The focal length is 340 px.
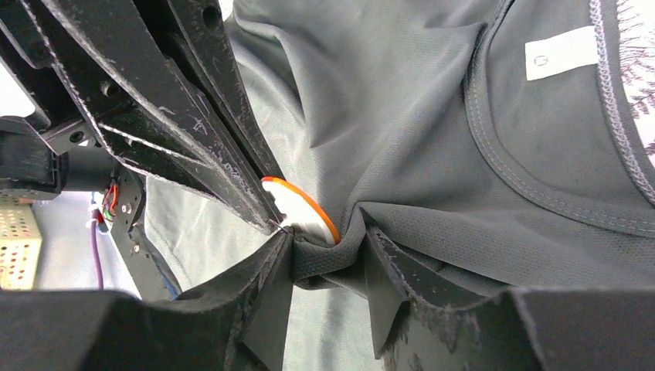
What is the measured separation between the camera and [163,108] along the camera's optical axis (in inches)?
4.36

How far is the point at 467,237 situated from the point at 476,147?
68mm

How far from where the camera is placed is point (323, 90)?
0.252m

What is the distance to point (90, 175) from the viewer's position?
1.439 ft

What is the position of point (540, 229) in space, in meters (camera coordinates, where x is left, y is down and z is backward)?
(-0.106, 0.020, -0.167)

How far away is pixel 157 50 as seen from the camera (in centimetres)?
10.7

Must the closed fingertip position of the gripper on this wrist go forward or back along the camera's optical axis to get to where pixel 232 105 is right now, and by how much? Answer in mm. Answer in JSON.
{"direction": "back", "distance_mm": 23}

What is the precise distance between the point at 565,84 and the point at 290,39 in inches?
7.75

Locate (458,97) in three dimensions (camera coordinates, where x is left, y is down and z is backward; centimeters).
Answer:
(-7.7, -5.5, -20.1)

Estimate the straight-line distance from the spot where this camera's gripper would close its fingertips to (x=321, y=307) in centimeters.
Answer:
13.4

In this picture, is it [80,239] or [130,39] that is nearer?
[130,39]

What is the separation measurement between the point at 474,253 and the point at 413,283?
83 millimetres

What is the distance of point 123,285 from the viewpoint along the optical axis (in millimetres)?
459

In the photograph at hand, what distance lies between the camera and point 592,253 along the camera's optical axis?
15.7cm

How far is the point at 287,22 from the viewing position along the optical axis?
29.3 centimetres

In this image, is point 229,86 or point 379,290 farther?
point 229,86

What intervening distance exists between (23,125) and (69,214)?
28.0 centimetres

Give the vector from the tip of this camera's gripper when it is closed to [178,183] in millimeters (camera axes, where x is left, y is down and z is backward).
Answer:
(68, -21, -1)

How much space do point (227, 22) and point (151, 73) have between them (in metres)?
0.259

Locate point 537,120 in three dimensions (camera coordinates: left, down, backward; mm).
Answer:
(-113, -38, -182)

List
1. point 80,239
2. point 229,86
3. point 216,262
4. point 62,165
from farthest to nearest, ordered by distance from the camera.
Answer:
1. point 80,239
2. point 62,165
3. point 216,262
4. point 229,86

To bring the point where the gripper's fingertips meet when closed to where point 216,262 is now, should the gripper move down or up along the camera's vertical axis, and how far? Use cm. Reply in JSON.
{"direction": "down", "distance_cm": 5.6}

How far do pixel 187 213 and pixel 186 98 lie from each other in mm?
284

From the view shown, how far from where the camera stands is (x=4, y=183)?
0.359 meters

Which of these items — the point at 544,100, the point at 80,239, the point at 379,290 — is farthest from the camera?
the point at 80,239

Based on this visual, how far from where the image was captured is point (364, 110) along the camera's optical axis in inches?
9.51

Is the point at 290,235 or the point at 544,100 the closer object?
the point at 290,235
